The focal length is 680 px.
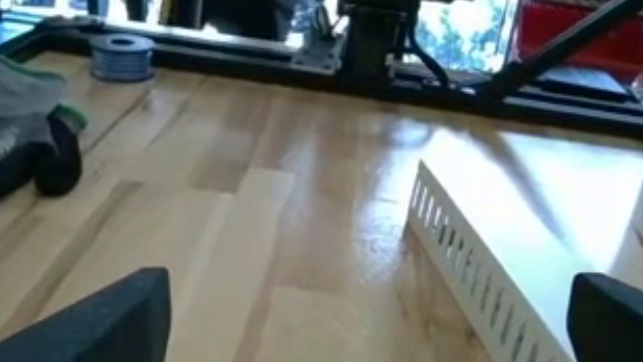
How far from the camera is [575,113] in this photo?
0.742 metres

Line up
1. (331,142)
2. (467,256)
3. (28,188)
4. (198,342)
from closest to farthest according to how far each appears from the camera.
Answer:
(198,342) → (467,256) → (28,188) → (331,142)

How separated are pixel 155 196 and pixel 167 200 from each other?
0.038 feet

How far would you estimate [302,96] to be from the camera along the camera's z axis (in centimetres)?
72.9

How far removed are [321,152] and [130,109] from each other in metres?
0.191

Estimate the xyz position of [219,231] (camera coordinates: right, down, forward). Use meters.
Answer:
(-0.070, 0.035, 0.462)

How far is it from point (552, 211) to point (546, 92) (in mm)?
282

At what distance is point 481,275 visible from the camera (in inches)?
15.39

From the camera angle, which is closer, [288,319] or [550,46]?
[288,319]

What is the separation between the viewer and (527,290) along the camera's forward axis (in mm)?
346

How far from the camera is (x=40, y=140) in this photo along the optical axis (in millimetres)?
502

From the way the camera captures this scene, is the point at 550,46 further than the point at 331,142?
Yes

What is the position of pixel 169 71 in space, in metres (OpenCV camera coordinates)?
(-0.171, -0.123, 0.756)

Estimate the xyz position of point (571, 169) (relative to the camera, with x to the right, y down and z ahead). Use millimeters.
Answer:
(235, -11, 637)

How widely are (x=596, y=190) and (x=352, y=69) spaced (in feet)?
0.946

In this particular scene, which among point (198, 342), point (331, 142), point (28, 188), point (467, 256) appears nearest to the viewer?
point (198, 342)

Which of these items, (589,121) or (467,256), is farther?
(589,121)

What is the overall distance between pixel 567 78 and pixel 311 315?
56.5cm

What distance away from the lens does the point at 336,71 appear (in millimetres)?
754

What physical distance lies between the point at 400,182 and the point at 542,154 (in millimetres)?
177

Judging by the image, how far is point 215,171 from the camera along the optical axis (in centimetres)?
54.2

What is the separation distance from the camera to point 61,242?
428 millimetres

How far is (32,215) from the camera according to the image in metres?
0.452
